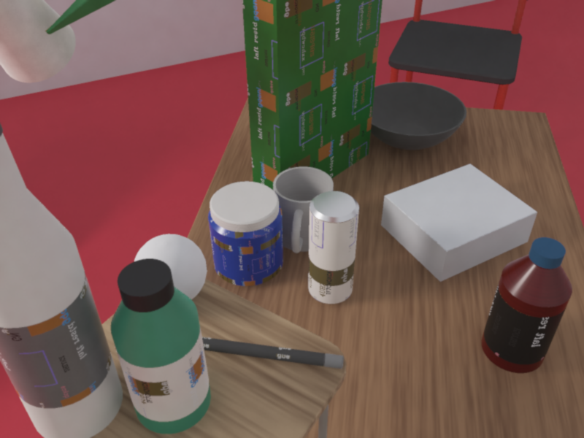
The distance between the lens and the jar seen at (x=246, y=233) is 0.678 metres.
The direct distance between the bowl seen at (x=415, y=114) and the can seen at (x=332, y=246) works out to 0.463 metres.
Of point (x=321, y=117) and the bowl seen at (x=415, y=114), the shallower in depth is point (x=321, y=117).
Taking depth into account, point (x=160, y=257) and the jar seen at (x=246, y=233) are 0.238 metres apart.
